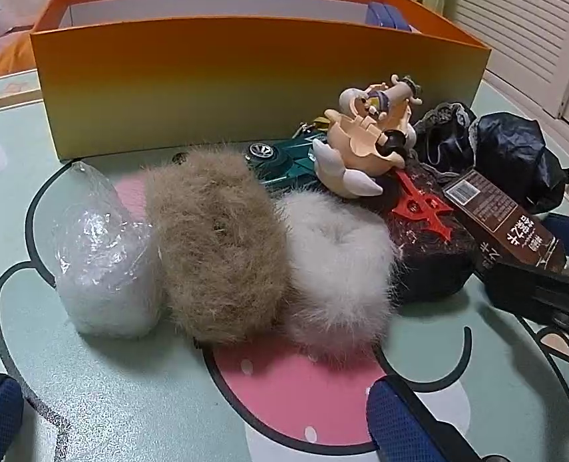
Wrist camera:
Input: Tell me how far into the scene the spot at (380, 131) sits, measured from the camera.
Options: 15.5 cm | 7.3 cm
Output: 15.5 cm
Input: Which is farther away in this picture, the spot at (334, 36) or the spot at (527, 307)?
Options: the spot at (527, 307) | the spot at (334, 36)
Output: the spot at (334, 36)
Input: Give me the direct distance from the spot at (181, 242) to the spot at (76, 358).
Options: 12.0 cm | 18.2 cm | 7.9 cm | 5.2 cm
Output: 5.2 cm
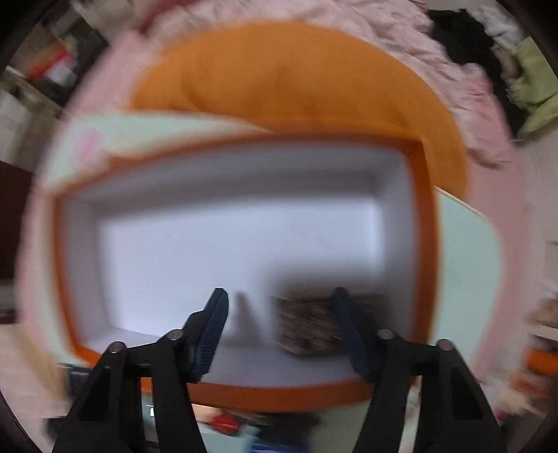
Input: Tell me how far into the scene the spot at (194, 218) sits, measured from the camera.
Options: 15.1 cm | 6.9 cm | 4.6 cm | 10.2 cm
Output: 15.1 cm
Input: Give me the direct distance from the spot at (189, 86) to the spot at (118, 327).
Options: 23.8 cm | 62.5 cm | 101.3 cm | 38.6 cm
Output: 23.8 cm
